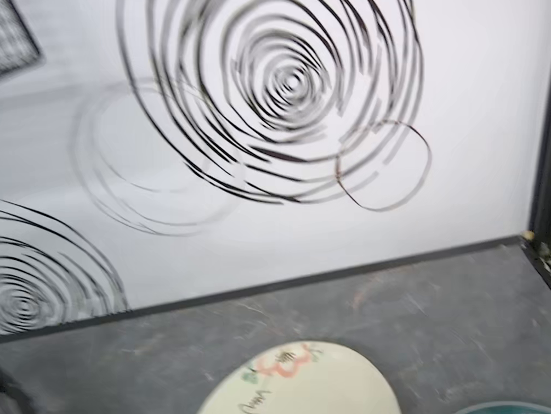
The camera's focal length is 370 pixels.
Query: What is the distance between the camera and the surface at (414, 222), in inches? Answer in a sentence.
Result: The depth of the surface at (414, 222) is 19.2in.
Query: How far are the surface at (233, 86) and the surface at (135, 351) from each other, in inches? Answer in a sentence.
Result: The actual distance between the surface at (233, 86) and the surface at (135, 351) is close to 12.9in.
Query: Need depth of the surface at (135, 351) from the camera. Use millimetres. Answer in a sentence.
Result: The surface at (135, 351) sits 498mm from the camera.
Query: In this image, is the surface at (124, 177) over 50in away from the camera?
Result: no
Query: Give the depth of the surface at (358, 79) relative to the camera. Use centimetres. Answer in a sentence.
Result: Relative to the camera, the surface at (358, 79) sits at a depth of 41.5cm.
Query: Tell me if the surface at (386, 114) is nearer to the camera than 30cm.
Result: no
